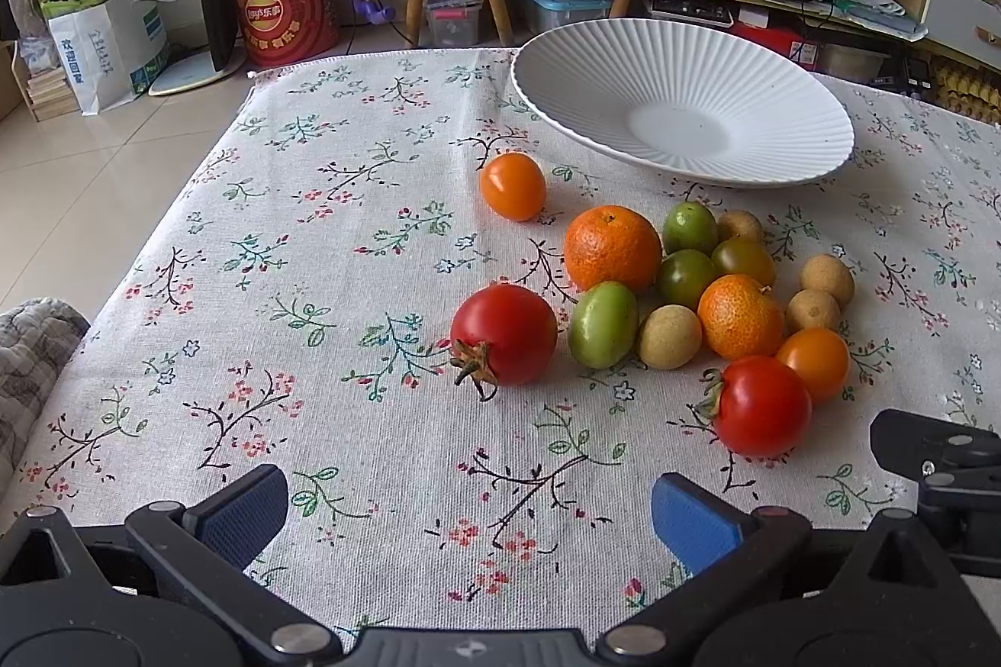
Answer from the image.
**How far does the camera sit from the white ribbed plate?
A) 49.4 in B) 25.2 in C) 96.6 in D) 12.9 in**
D

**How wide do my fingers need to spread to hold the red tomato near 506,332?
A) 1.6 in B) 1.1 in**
A

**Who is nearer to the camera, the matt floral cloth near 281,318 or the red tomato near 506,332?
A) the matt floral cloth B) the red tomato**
B

